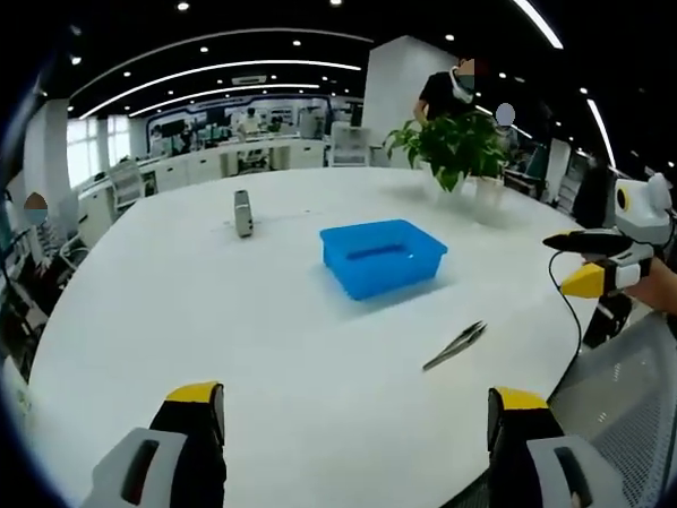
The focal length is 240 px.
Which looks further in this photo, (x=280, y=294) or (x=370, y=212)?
(x=370, y=212)

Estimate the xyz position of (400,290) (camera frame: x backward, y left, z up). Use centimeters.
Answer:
(-33.1, -8.8, -5.2)

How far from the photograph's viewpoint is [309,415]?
0.569ft

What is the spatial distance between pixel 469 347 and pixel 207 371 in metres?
0.298

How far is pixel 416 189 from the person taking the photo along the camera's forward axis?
85.1 cm

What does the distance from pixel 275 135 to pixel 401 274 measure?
5048 mm

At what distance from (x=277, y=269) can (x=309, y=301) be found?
9.0 cm

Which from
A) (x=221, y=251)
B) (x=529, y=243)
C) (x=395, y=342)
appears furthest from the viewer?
(x=529, y=243)

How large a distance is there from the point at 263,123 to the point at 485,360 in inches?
216.74

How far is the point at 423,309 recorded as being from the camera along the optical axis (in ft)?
0.979

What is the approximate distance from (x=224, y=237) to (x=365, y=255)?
0.290 meters

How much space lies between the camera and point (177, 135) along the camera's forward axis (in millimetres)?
3916

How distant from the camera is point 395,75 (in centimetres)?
252.5

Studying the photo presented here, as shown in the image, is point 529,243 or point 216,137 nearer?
point 529,243

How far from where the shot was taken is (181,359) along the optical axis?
208mm

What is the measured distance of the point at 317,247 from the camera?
428 mm

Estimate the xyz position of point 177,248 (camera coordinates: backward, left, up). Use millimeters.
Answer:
(-414, 336, 18)

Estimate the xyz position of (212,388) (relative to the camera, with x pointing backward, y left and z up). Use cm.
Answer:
(-8.5, 5.9, -5.9)

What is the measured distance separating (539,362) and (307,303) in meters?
0.324

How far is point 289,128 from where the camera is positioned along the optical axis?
4.623 meters

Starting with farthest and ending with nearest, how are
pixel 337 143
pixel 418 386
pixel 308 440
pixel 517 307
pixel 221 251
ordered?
1. pixel 337 143
2. pixel 221 251
3. pixel 517 307
4. pixel 418 386
5. pixel 308 440

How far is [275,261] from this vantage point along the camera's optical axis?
15.07 inches
